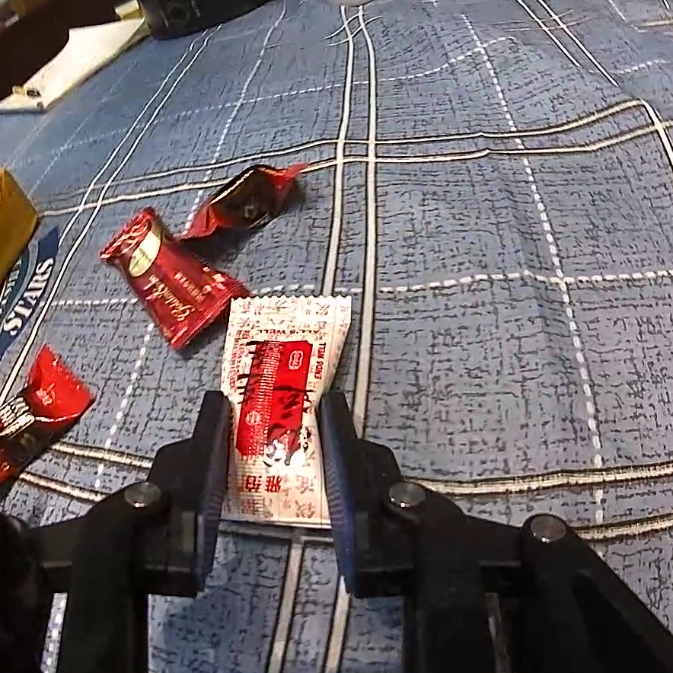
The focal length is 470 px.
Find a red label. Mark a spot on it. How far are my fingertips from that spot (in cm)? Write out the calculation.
Where the fingertips would meet: at (278, 413), depth: about 12.9 cm
Red label: at (277, 382), depth: about 12.7 cm
Forward = object depth - fingertip depth = 12.7 - 12.9 = -0.2 cm
Right of the fingertips: about 0.0 cm
Down from the fingertips: about -1.0 cm
Total distance = sqrt(forward^2 + right^2 + down^2) = sqrt((-0.2)^2 + 0.0^2 + (-1.0)^2) = 1.0 cm
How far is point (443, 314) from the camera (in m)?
0.143
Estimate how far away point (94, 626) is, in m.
0.047
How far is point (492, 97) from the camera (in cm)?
20.8
